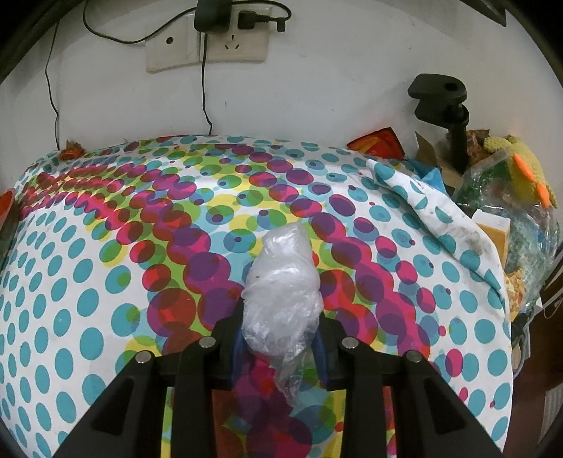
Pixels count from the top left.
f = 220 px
The picture puts the dotted cloth located at x=105, y=282 at a depth of 0.127 m.
The estimated depth of the spot at x=248, y=222 from the camera is 0.178 m.
The dotted cloth located at x=105, y=282 lies at a distance from the spot at x=211, y=172 of about 0.157 m.
Measured from the camera, the closer of the spot at x=211, y=172 and the spot at x=419, y=320 is the spot at x=419, y=320.
The camera sees the spot at x=288, y=163 at a depth of 0.246 m.
The distance from the camera to the spot at x=220, y=294 is 0.134 m.
Of the pair the spot at x=414, y=359 and the spot at x=209, y=200, the one farther out is the spot at x=209, y=200.
The direct distance between the spot at x=248, y=222 and the spot at x=288, y=163 works out to 0.109 m.
